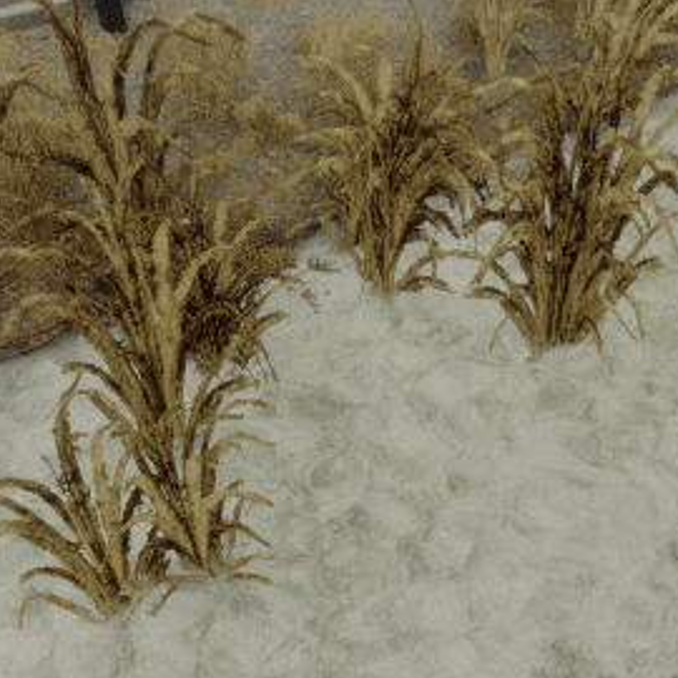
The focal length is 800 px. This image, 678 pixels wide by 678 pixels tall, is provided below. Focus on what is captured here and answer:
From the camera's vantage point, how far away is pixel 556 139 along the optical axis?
10.3 feet

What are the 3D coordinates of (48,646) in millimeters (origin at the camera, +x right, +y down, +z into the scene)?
(-1146, 1173, 3473)

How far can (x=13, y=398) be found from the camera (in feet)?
13.6

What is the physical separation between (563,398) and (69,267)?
2694 millimetres

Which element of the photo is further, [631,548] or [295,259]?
[295,259]

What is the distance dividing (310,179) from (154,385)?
73.2 inches

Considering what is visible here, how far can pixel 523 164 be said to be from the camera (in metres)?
4.96

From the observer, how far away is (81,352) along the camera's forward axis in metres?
4.25

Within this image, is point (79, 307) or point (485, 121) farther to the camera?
point (485, 121)

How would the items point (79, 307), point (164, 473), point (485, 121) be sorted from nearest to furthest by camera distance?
point (164, 473), point (79, 307), point (485, 121)

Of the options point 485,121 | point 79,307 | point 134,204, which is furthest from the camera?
point 485,121

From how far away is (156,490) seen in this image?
2.86 metres

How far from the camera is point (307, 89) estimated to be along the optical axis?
17.6ft

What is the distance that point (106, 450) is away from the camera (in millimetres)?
4062

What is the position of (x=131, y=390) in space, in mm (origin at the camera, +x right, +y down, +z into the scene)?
(-851, 182, 3409)

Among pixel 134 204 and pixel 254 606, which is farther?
pixel 134 204

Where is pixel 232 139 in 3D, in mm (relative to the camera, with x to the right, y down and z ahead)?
(-682, -1294, 4991)

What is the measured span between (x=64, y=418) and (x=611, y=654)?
2.20 m

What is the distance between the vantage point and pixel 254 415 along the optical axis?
164 inches

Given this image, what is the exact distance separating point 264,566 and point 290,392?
91cm

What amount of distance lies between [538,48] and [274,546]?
12.7 feet

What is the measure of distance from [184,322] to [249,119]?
6.02 feet

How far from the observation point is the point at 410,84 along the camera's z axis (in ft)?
10.2
